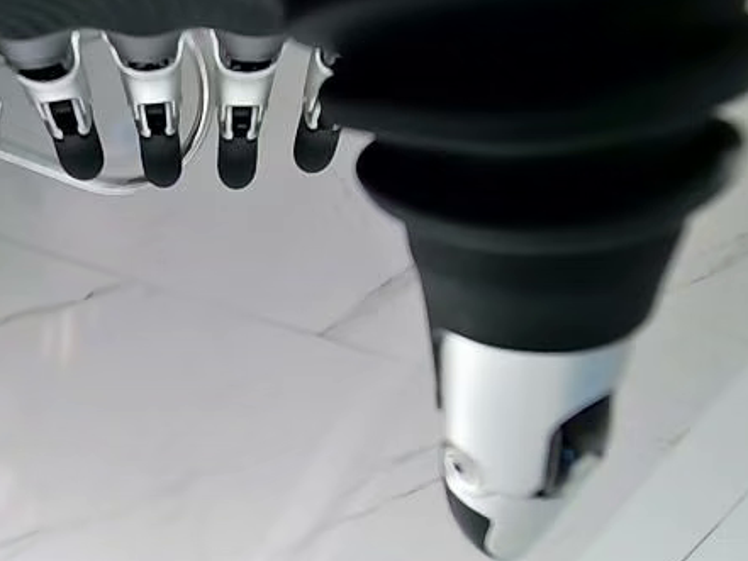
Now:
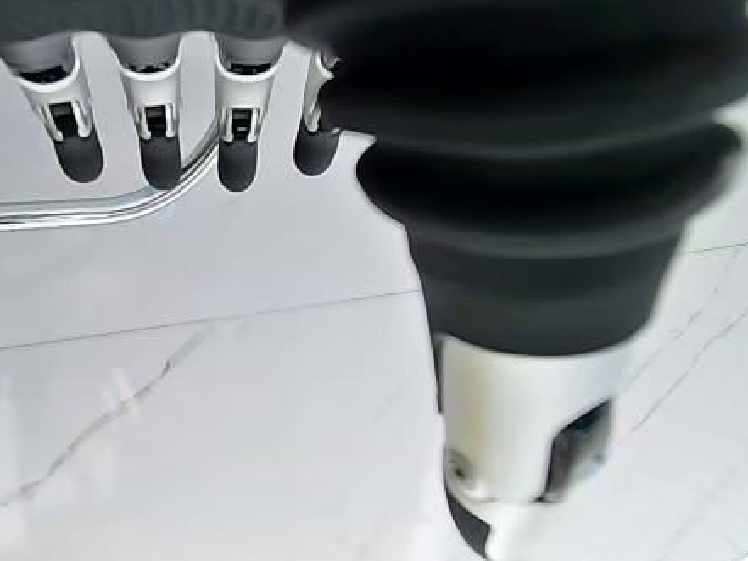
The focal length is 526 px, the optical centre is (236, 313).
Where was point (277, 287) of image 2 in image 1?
[191, 275]
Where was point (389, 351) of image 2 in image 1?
[252, 353]
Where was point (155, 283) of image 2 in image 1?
[110, 237]
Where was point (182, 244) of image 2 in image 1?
[138, 220]
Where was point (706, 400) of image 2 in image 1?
hidden
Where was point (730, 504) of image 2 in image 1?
out of view
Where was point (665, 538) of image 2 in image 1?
out of view
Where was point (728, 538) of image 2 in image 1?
out of view
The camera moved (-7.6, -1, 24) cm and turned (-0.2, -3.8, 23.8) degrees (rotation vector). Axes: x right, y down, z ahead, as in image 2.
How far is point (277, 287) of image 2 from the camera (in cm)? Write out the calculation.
In image 1: (191, 275)
Lens distortion: small
With the camera's turn undone = (191, 275) rotated by (0.2, 3.8, -23.8) degrees = (213, 288)
Parallax in x = 213 - 277 = -64 px
Pixels from centre = 213 - 236 = -23 px
Depth = (focal length × move right - pixels from centre × move ahead) / parallax = (526 × (-7.6) - (-23) × 24) / (-64) = (-3997.6 - (-552)) / (-64) = -3445.6 / (-64) = 53.8 cm
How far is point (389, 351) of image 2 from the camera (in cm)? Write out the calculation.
In image 1: (252, 353)
Lens distortion: small
With the camera's turn undone = (252, 353) rotated by (0.2, 3.8, -23.8) degrees = (301, 334)
Parallax in x = 301 - 389 = -88 px
Pixels from centre = 301 - 236 = 65 px
Depth = (focal length × move right - pixels from centre × move ahead) / parallax = (526 × (-7.6) - 65 × 24) / (-88) = (-3997.6 - 1560) / (-88) = -5557.6 / (-88) = 63.2 cm
